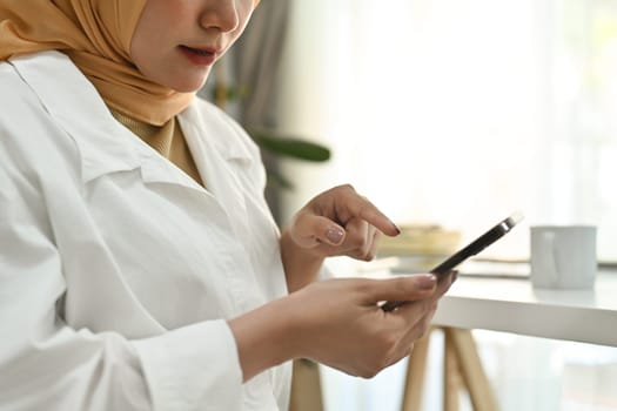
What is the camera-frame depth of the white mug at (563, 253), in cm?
109.8
